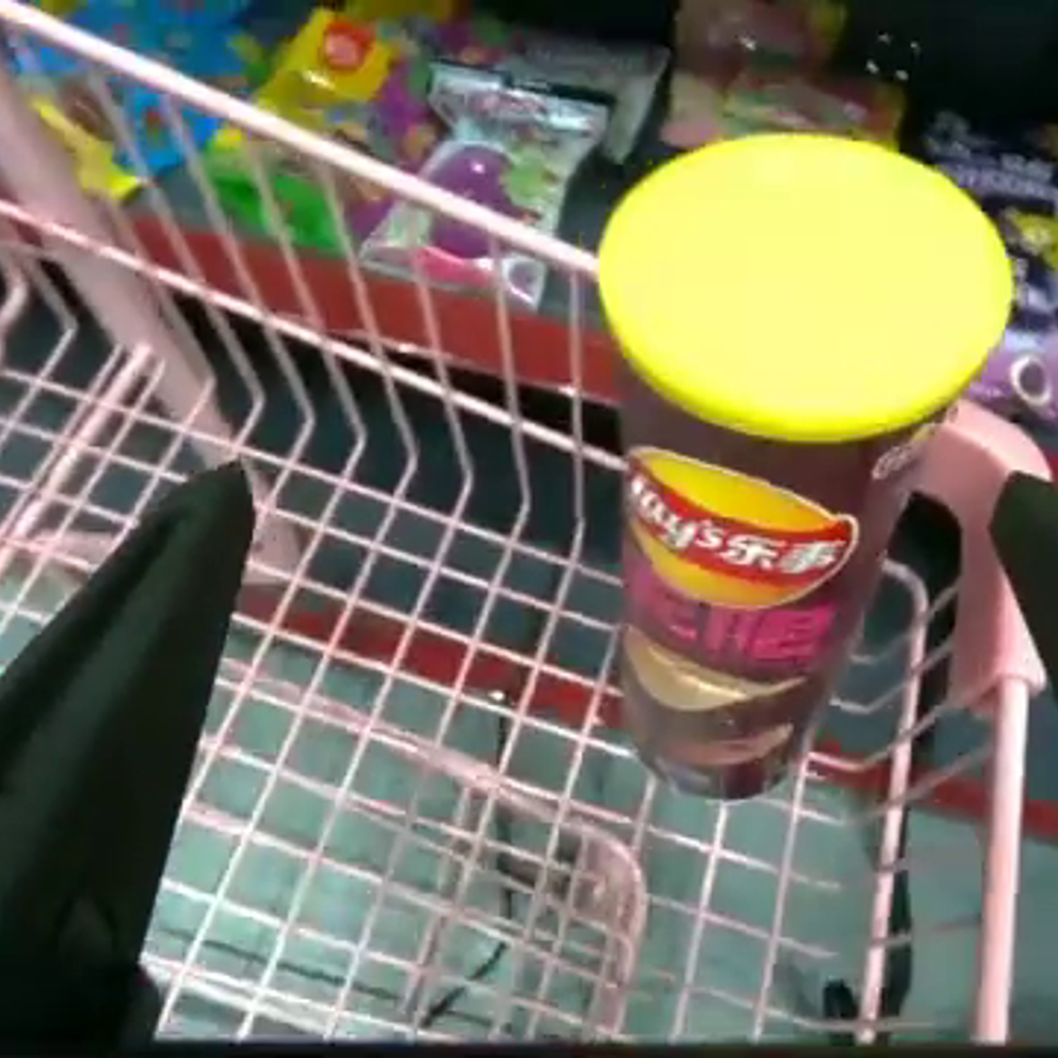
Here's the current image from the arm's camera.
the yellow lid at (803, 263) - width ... 71 mm
